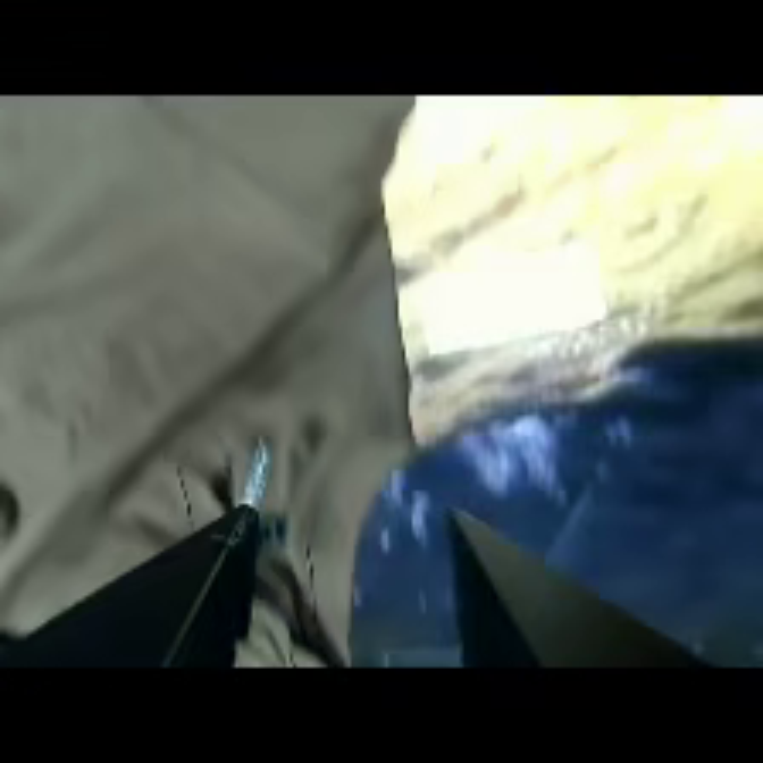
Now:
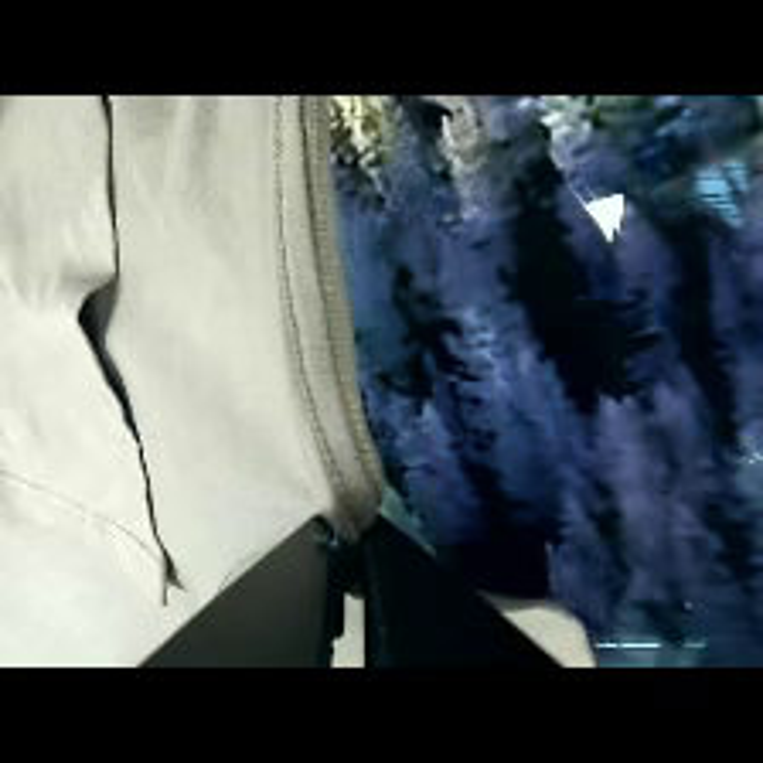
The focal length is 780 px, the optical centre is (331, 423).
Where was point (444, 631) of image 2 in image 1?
on the gripper
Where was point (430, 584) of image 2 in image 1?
on the gripper
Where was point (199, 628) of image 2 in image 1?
on the gripper
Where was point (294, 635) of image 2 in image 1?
on the gripper
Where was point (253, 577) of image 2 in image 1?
on the gripper
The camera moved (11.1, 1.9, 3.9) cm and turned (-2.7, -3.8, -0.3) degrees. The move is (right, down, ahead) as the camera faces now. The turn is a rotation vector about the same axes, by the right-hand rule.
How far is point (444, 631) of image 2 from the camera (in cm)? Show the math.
Same point in image 1: it moves with the camera, so can't triangulate
Estimated depth ~ 13.0 cm
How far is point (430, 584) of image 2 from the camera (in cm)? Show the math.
Same point in image 1: it moves with the camera, so can't triangulate
Estimated depth ~ 14.8 cm
